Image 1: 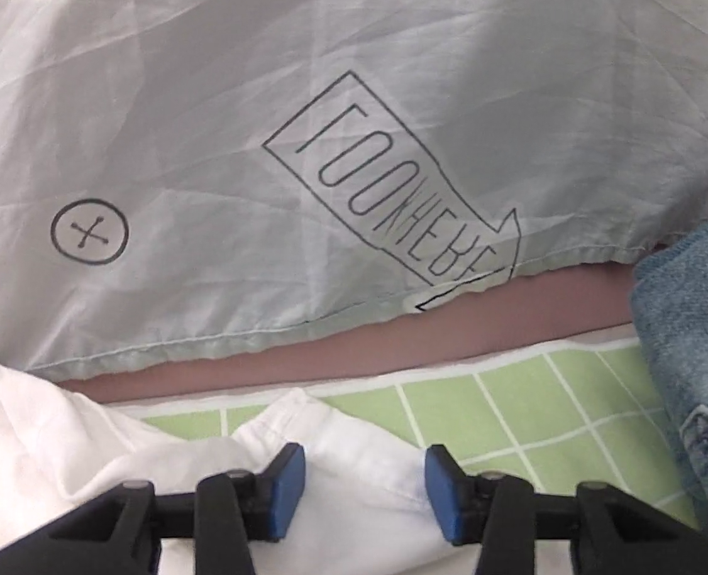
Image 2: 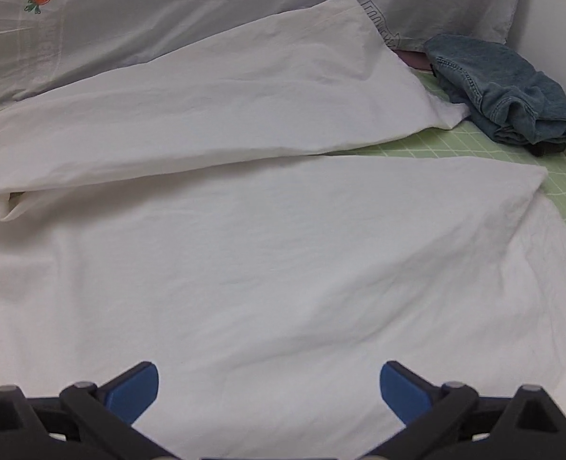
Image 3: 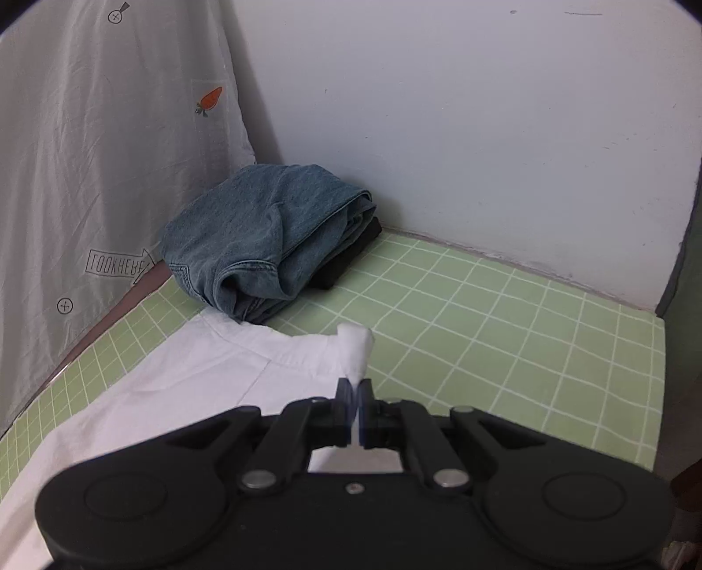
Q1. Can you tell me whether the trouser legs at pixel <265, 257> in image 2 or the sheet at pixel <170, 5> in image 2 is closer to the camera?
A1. The trouser legs, I think.

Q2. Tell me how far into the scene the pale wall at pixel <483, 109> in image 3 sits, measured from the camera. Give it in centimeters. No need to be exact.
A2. Estimated at 29cm.

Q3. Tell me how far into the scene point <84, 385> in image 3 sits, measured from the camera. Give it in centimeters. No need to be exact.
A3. The camera is 35cm from point <84, 385> in image 3.

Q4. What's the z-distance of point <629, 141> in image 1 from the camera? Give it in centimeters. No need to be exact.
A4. Maybe 17cm.

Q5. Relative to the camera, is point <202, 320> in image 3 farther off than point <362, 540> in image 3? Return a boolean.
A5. true

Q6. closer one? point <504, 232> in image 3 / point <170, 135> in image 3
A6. Point <504, 232> in image 3 is closest.

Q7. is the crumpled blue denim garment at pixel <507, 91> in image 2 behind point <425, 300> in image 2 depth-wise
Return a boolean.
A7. true

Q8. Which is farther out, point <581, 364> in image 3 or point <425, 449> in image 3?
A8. Point <581, 364> in image 3, I'd say.

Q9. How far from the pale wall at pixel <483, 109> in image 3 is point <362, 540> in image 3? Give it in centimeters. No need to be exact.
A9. ~37cm

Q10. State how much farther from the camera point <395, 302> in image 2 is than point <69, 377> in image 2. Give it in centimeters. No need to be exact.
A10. Just about 7cm.

